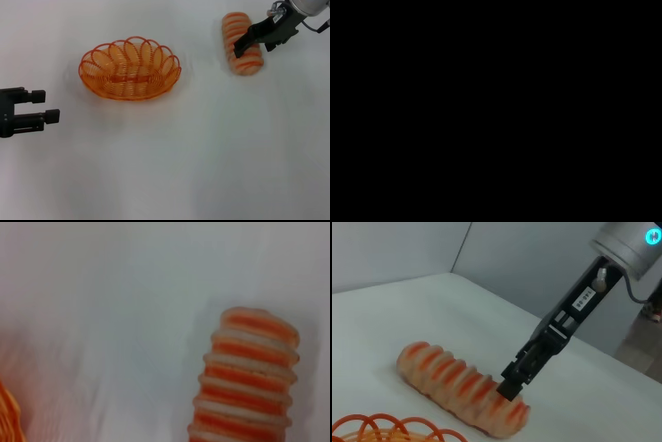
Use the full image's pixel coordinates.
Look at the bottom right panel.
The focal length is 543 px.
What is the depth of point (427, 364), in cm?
52.8
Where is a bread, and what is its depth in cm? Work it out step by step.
Location: (447, 378)
Opposite edges: (402, 350), (521, 429)
Span in the image = √((521 - 402)² + (429 - 350)²) = 143 px
Physical span ≈ 14.0 cm
Depth = focal length · physical span / span in the image = 543 · 14.0 / 143 = 53.2 cm
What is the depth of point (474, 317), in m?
0.779
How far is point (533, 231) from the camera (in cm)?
86.0
